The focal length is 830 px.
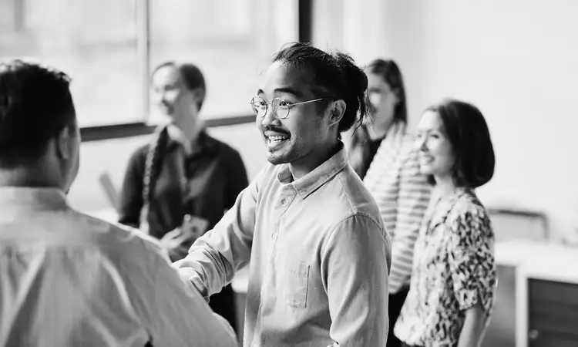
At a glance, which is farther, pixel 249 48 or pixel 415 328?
pixel 249 48

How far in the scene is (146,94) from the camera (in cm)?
396

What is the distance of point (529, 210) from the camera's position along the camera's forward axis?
430 centimetres

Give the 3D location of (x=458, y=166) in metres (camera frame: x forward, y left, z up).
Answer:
(2.49, -0.51, 0.02)

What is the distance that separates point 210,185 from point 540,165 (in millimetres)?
2091

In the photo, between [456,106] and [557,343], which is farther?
[557,343]

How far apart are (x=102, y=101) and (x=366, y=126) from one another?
1831mm

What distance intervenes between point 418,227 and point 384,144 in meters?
0.39

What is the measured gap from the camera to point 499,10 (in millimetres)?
4422

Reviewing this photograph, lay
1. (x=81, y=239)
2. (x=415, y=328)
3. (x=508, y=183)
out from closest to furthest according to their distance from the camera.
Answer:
(x=81, y=239), (x=415, y=328), (x=508, y=183)

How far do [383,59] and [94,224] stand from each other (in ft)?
7.21

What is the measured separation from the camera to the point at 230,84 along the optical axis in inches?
181

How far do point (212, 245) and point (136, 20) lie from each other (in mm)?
2390

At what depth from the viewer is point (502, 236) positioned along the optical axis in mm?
4270

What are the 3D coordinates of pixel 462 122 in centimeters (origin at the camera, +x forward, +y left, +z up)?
(250, -52, 15)

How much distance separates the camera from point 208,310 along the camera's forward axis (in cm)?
133

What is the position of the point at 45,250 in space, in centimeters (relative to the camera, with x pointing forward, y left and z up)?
(115, 33, -11)

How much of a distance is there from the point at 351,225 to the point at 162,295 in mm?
427

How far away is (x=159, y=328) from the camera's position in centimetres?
123

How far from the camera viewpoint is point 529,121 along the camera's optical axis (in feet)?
14.3

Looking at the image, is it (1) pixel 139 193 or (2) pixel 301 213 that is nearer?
(2) pixel 301 213

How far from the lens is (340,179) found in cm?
163

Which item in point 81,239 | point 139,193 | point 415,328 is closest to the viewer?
point 81,239
